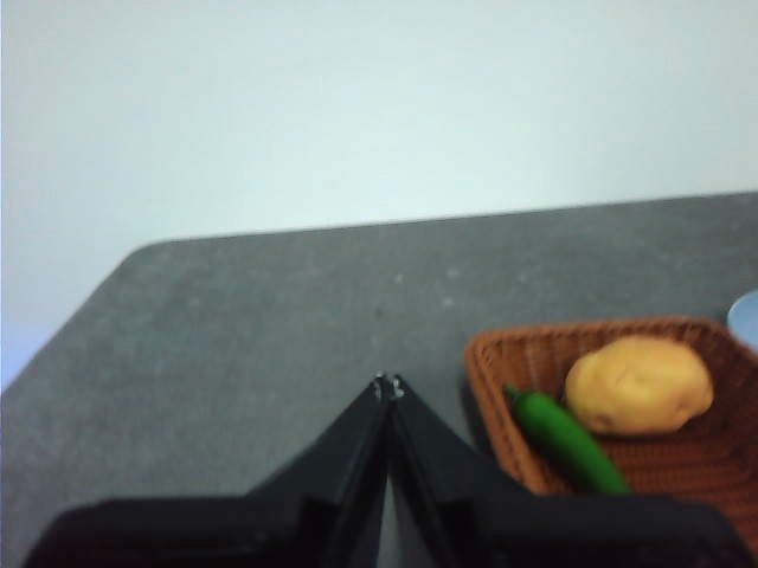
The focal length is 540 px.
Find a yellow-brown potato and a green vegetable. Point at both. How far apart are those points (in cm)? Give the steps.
Yellow-brown potato: at (641, 385), depth: about 34.0 cm
Green vegetable: at (551, 428), depth: about 34.2 cm
Difference in the image plane: about 6.2 cm
Depth difference = 34.2 - 34.0 = 0.2 cm
Straight-line distance = sqrt(difference in the image plane^2 + depth difference^2) = sqrt(6.2^2 + 0.2^2) = 6.2 cm
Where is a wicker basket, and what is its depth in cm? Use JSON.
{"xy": [706, 462], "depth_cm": 34.6}
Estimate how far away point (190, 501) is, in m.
0.057
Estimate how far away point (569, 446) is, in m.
0.329
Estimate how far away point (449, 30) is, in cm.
70.6
